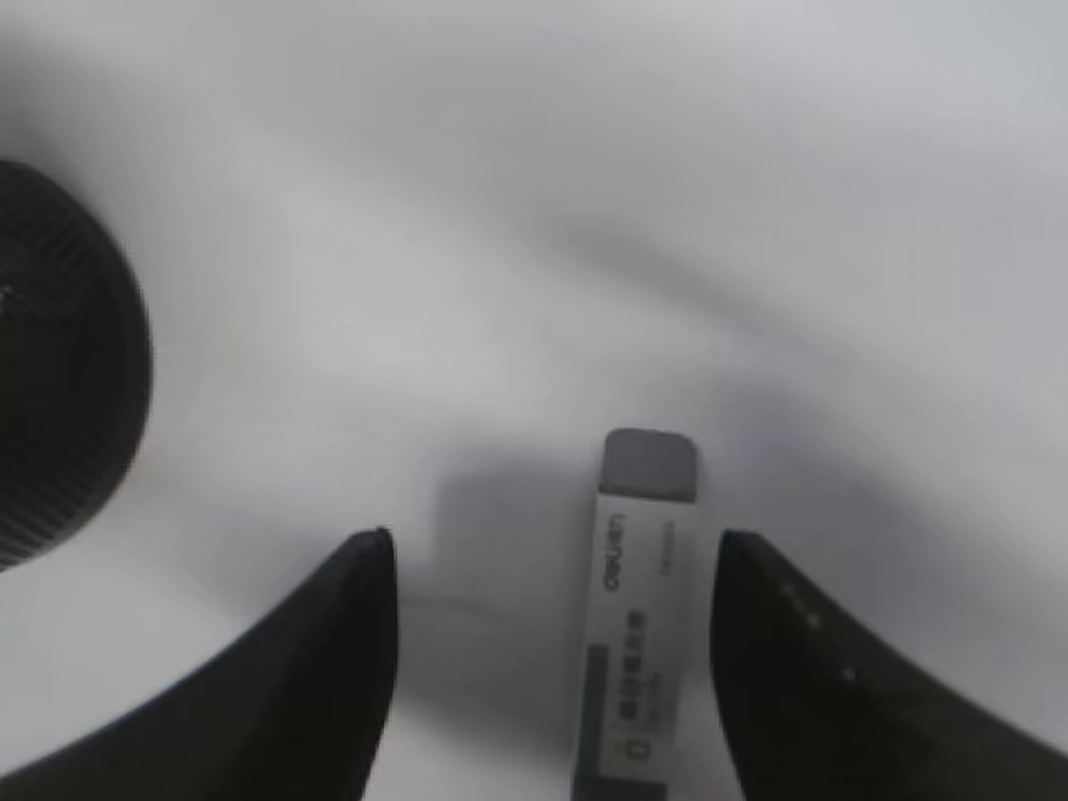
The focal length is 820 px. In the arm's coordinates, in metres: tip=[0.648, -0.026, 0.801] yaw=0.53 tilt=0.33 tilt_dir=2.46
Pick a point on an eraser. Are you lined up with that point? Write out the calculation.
Eraser: pixel (643, 618)
Spot straight below the gripper: (561, 551)
Offset right in the picture ≈ 0.014 m
Offset up in the picture ≈ -0.008 m
Picture right, in the arm's axes = (cos(yaw), sin(yaw)) = (cos(0.53), sin(0.53)) = (0.863, 0.506)
Picture up, in the arm's axes = (-sin(yaw), cos(yaw)) = (-0.506, 0.863)
Move = offset right * picture right + offset up * picture up = 0.014 * (0.863, 0.506) + (-0.008) * (-0.506, 0.863) = (0.016, 0.000) m
New position = tip + move = (0.648, -0.026) + (0.016, 0.000) = (0.664, -0.026) m
Distance to move = sqrt(0.016^2 + 0.000^2) = 0.016 m
Lined up (within 0.02 m)? 0.016 < 0.02, so yes
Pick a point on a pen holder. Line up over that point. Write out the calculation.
Pen holder: pixel (57, 359)
Spot straight below the gripper: (561, 551)
Offset right in the picture ≈ -0.074 m
Offset up in the picture ≈ 0.033 m
Picture right, in the arm's axes = (cos(yaw), sin(yaw)) = (cos(0.53), sin(0.53)) = (0.863, 0.506)
Picture up, in the arm's axes = (-sin(yaw), cos(yaw)) = (-0.506, 0.863)
Move = offset right * picture right + offset up * picture up = -0.074 * (0.863, 0.506) + 0.033 * (-0.506, 0.863) = (-0.081, -0.009) m
New position = tip + move = (0.648, -0.026) + (-0.081, -0.009) = (0.567, -0.035) m
Distance to move = sqrt((-0.081)^2 + (-0.009)^2) = 0.081 m
Lined up already (within 0.02 m)? 0.081 >= 0.02, so no
